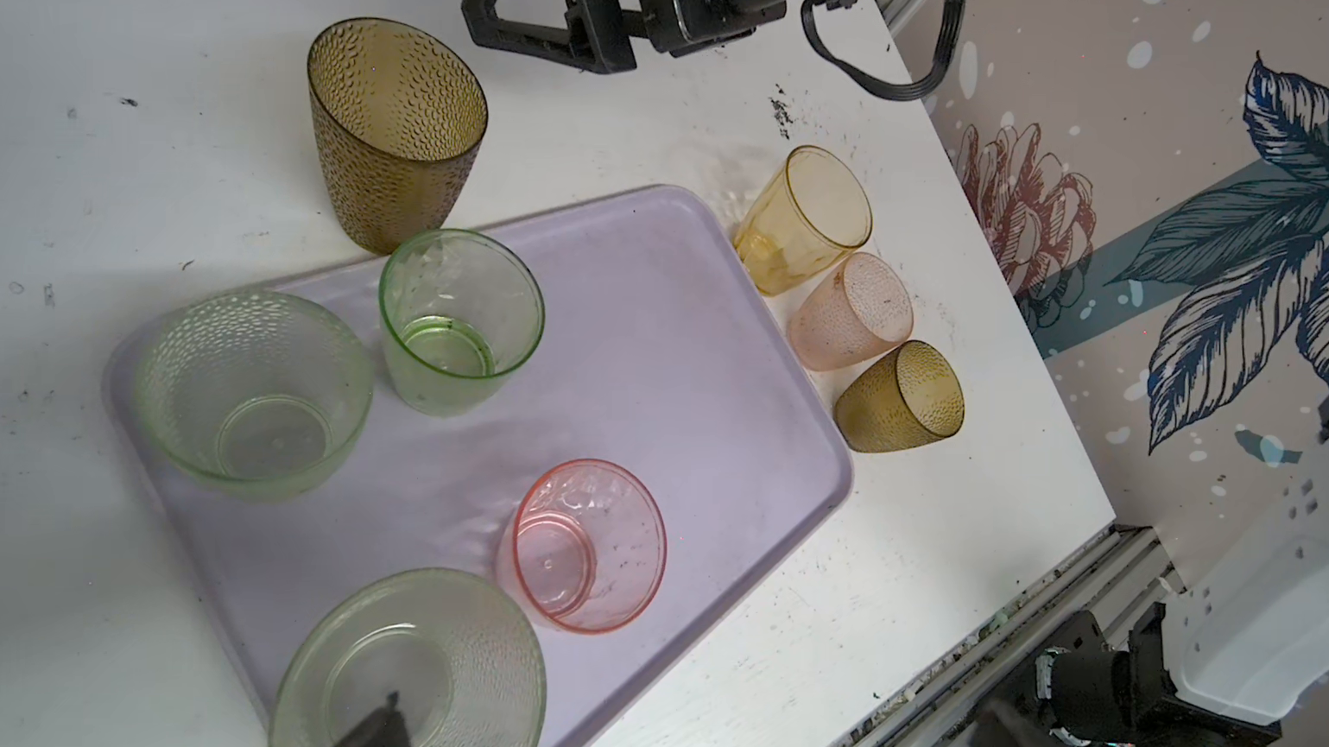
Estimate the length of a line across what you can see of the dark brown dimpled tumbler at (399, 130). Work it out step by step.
Actual size ≈ 7.9 cm
Opposite edges: (318, 145), (487, 115)
Apparent size = √((487 - 318)² + (145 - 115)²) = 172 px
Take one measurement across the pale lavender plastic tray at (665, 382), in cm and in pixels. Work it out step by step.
Actual size ≈ 38.2 cm
Opposite edges: (223, 643), (775, 325)
Apparent size = √((775 - 223)² + (643 - 325)²) = 637 px
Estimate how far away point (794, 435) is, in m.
0.452
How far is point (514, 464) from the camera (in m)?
0.340
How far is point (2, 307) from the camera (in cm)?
25.2
